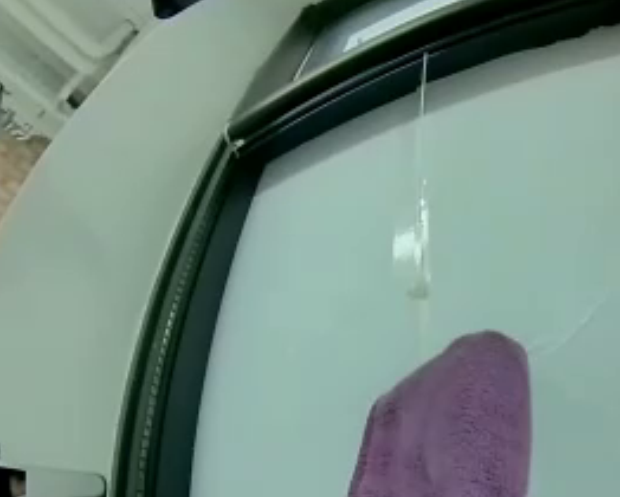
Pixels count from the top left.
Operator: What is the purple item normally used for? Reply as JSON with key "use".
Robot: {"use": "wiping and cleaning surfaces"}
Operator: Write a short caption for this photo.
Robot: A purple cloth against a pale, shiny surface with a dark frame.
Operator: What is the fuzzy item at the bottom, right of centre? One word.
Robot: Cloth
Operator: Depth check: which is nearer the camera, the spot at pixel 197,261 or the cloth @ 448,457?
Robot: the cloth @ 448,457
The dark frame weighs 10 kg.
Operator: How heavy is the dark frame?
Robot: 10 kg
